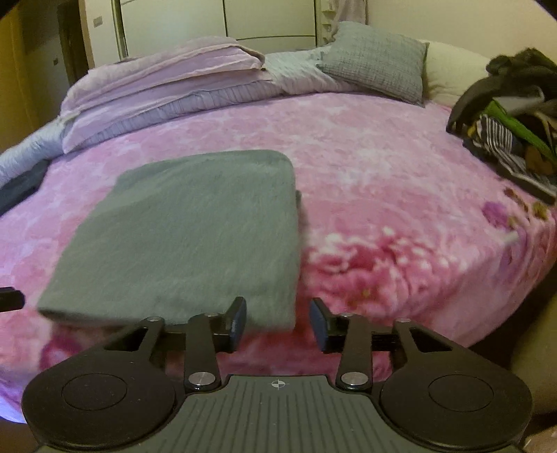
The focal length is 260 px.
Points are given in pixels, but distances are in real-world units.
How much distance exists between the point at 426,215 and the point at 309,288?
197mm

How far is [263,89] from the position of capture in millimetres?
756

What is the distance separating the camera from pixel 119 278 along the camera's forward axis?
0.194m

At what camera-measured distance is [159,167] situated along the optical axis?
11.80 inches

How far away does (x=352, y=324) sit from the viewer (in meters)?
0.089

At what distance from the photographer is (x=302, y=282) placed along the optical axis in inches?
9.20

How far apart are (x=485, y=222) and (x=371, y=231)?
19.2 centimetres

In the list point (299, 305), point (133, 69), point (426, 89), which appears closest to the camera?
point (299, 305)

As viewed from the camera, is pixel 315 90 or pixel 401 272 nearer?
pixel 401 272

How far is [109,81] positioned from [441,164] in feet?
3.196

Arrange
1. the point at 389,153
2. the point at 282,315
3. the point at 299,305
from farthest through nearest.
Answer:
the point at 389,153 > the point at 299,305 > the point at 282,315

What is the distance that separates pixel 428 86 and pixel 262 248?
106.5 centimetres

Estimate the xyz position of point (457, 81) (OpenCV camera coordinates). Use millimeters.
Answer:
(638, -578, 643)

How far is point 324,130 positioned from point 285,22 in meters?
1.970

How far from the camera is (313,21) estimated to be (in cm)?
167.0

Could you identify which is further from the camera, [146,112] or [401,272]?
[146,112]

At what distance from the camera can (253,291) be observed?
18.0 cm

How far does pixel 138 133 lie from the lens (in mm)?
663

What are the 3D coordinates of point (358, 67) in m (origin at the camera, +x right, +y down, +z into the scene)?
(0.279, -0.639, 0.769)

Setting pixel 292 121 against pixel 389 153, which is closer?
pixel 389 153

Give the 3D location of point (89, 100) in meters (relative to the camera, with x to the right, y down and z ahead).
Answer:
(-0.647, -0.472, 0.595)

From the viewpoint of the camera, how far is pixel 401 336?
7.5 centimetres
